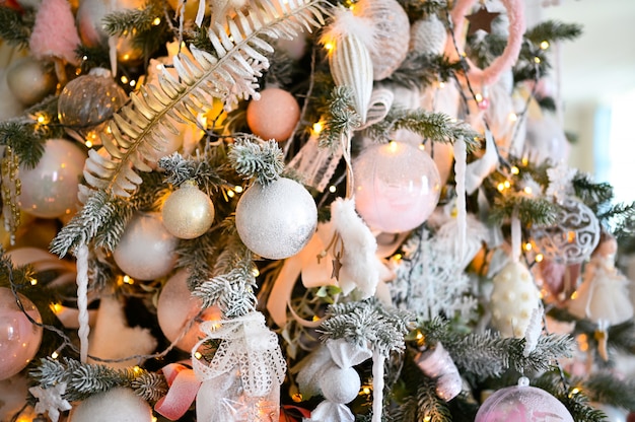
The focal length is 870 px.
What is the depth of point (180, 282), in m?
0.890
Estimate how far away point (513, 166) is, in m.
1.032
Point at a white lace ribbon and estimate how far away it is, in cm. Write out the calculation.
Pixel: (242, 353)
Edges: (200, 329), (285, 372)
Apparent size = √((285 − 200)² + (372 − 329)²) = 95 px
True size ≈ 8.5 cm
Distance = focal length × true size ÷ apparent size = 870 × 8.5 ÷ 95 = 77.8 cm
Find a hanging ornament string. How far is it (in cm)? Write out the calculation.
Pixel: (82, 300)
Edges: (82, 243), (83, 362)
Apparent size = √((83 − 82)² + (362 − 243)²) = 119 px
True size ≈ 11.3 cm
Distance = focal length × true size ÷ apparent size = 870 × 11.3 ÷ 119 = 82.6 cm
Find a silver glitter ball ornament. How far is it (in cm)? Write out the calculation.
Pixel: (276, 218)
Edges: (240, 237), (312, 198)
Apparent size = √((312 − 240)² + (237 − 198)²) = 82 px
True size ≈ 7.3 cm
Distance = focal length × true size ÷ apparent size = 870 × 7.3 ÷ 82 = 77.5 cm
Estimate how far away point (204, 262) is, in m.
0.866
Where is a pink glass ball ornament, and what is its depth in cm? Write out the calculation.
Pixel: (396, 187)
Edges: (390, 142), (402, 230)
Apparent size = √((402 − 390)² + (230 − 142)²) = 89 px
True size ≈ 9.0 cm
Distance = focal length × true size ÷ apparent size = 870 × 9.0 ÷ 89 = 88.0 cm
